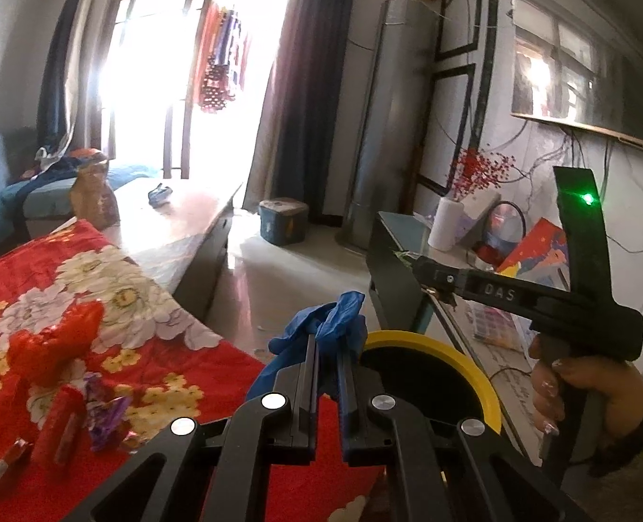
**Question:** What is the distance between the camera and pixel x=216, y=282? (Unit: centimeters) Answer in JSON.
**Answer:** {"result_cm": 139.8}

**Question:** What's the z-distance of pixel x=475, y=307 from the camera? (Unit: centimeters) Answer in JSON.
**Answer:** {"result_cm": 67.5}

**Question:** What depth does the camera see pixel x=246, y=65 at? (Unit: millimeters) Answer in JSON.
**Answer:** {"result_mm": 2287}

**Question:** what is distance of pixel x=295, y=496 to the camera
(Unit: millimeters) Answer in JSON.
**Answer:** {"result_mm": 166}

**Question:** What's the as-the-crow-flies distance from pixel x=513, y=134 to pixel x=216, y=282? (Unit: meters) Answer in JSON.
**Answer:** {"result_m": 1.527}

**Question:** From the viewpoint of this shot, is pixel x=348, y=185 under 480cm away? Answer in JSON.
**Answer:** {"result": true}

